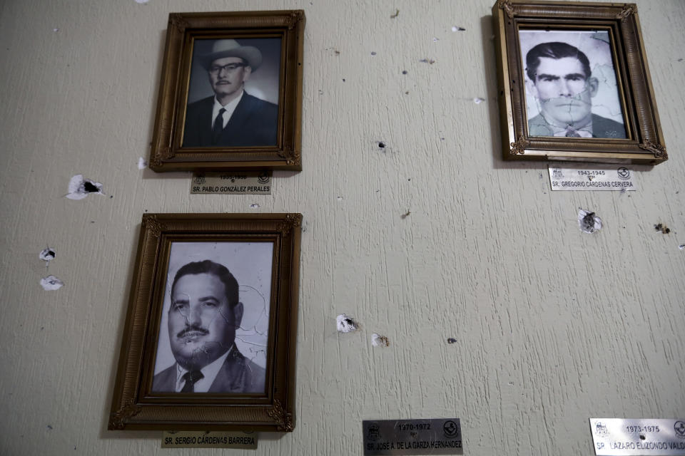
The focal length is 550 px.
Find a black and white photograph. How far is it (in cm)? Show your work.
Pixel: (215, 318)
Endpoints: (200, 391), (229, 243)
Apparent span = √((229 - 200)² + (391 - 243)²) = 151 px
True span ≈ 24.4 cm
Distance from the camera = focal length · true span / apparent span = 550 · 24.4 / 151 = 88.9 cm
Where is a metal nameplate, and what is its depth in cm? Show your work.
Pixel: (208, 439)
Endpoints: (162, 439), (256, 440)
Apparent span = √((256 - 162)² + (440 - 439)²) = 94 px
True span ≈ 14.5 cm
Distance from the camera = focal length · true span / apparent span = 550 · 14.5 / 94 = 84.8 cm
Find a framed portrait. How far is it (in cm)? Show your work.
Pixel: (211, 325)
Endpoints: (185, 429), (239, 214)
Apparent span = √((239 - 185)² + (429 - 214)²) = 222 px
True span ≈ 35.8 cm
Distance from the camera = focal length · true span / apparent span = 550 · 35.8 / 222 = 88.7 cm
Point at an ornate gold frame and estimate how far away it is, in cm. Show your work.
Pixel: (149, 318)
Endpoints: (181, 429), (239, 214)
Apparent span = √((239 - 181)² + (429 - 214)²) = 223 px
True span ≈ 35.5 cm
Distance from the camera = focal length · true span / apparent span = 550 · 35.5 / 223 = 87.6 cm
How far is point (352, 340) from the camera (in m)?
0.89
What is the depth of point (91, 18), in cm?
109.0
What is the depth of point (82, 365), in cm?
88.8
